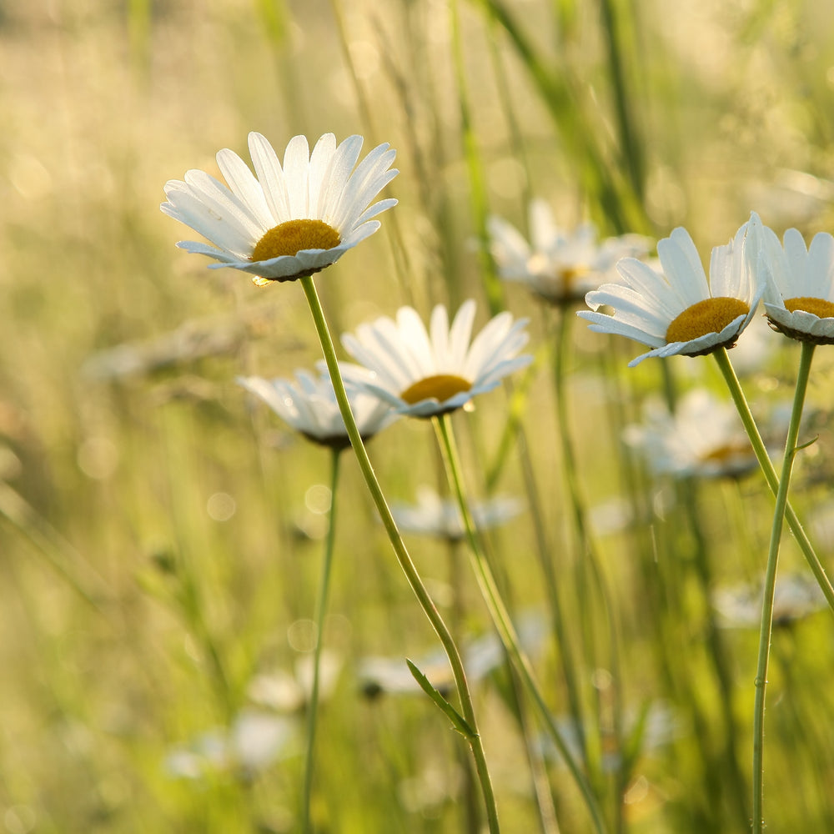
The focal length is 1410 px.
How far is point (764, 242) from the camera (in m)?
0.24
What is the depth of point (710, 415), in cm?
42.3
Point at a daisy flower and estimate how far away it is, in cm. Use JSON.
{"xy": [283, 206], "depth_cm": 26.6}
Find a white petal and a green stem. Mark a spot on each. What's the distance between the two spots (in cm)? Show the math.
White petal: pixel (270, 178), depth ~ 26.5 cm
Green stem: pixel (586, 535), depth ~ 36.5 cm
Offset in the image plane ~ 10.4 cm
Depth offset = 36.5 - 26.5 = 10.0 cm
Distance = sqrt(offset in the image plane**2 + depth offset**2) = sqrt(10.4**2 + 10.0**2) = 14.4 cm
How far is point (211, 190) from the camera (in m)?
0.26
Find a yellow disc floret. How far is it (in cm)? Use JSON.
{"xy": [295, 238], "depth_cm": 25.3}
